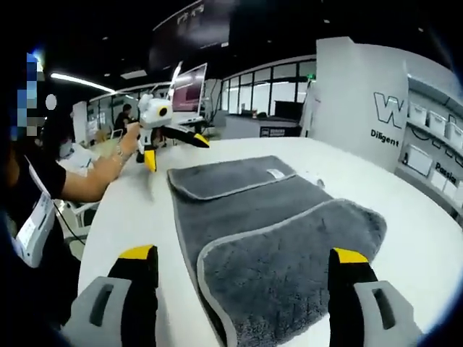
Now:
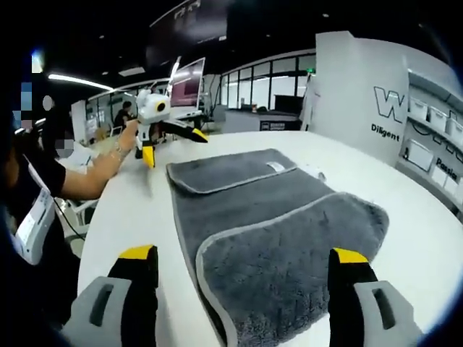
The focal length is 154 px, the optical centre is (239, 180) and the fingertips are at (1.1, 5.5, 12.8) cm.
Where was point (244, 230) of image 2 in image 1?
[245, 236]
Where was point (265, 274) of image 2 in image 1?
[263, 278]
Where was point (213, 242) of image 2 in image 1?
[214, 248]
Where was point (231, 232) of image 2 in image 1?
[231, 238]
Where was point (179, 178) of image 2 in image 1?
[180, 184]
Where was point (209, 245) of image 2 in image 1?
[210, 250]
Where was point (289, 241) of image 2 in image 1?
[288, 246]
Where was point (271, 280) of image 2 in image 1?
[270, 284]
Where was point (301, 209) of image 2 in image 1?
[300, 215]
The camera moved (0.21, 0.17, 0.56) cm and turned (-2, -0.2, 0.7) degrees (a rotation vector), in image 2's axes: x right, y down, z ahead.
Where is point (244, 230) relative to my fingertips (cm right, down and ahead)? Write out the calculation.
Same point in image 1: (245, 236)
Lens distortion: small
Without the rotation = (245, 236) rotated by (2, 0.2, -0.7) degrees = (246, 230)
Shift in x = 246 − 244 = 2 px, too small to triangulate
Estimated depth ≈ 20.7 cm
Right of the camera ≈ 0.7 cm
Down from the camera ≈ 7.1 cm
Offset = (right, down, depth) − fingertips = (0.7, 7.1, 20.7) − (1.1, 5.5, 12.8) = (-0.4, 1.6, 7.9) cm
Between the fingers? no
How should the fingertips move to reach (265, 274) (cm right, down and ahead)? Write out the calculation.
Same point in image 1: (263, 278)
Lens distortion: too large to triangulate
Estimated depth ≈ 14.9 cm
Right of the camera ≈ 2.9 cm
Down from the camera ≈ 10.7 cm
Offset = (right, down, depth) − fingertips = (2.9, 10.7, 14.9) − (1.1, 5.5, 12.8) = (1.8, 5.2, 2.1) cm
Between the fingers? no
